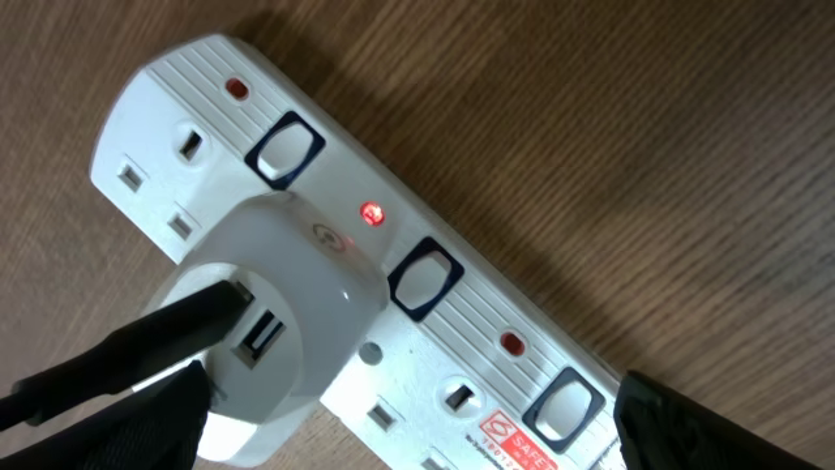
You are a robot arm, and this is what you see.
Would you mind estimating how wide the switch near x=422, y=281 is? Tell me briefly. roughly 1.1 cm
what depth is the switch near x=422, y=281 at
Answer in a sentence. It's 11.9 cm away.
